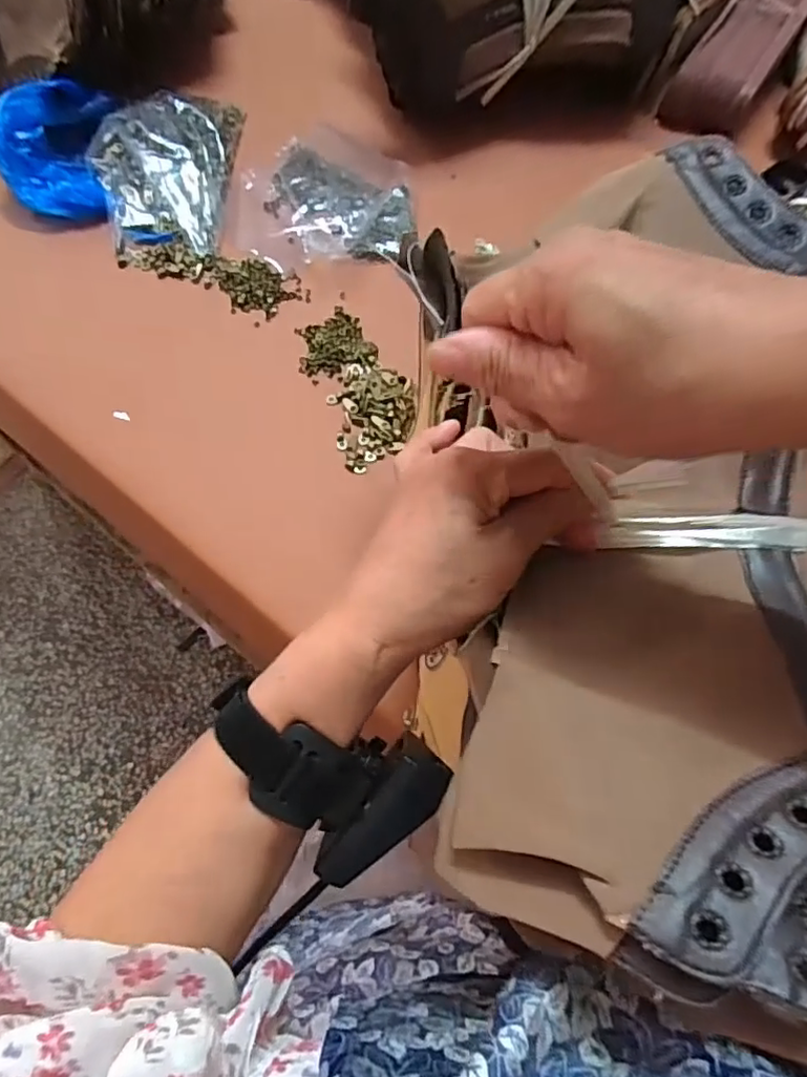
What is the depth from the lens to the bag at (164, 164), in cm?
61.0
